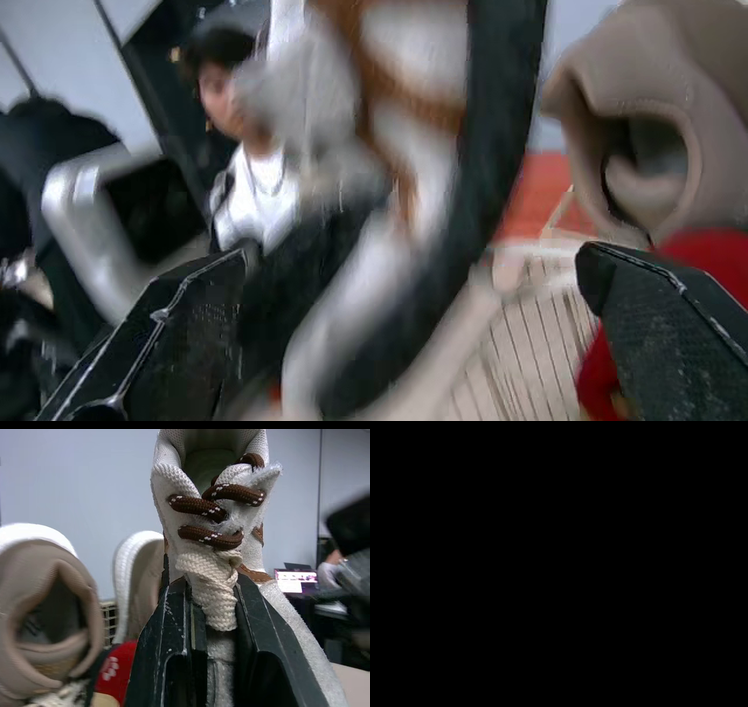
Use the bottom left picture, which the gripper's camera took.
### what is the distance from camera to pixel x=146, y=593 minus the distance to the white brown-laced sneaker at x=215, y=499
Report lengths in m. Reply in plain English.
Along the optical axis, pixel x=146, y=593 is offset behind the white brown-laced sneaker at x=215, y=499 by 0.167 meters.

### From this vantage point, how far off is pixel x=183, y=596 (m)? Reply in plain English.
The range from the camera to pixel x=183, y=596 is 0.068 meters.

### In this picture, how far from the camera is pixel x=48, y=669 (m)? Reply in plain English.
From where the picture was taken, pixel x=48, y=669 is about 0.157 meters away.

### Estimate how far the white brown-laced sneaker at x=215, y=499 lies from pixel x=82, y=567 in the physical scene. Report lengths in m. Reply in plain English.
Pixel x=82, y=567 and the white brown-laced sneaker at x=215, y=499 sit about 0.144 meters from each other.

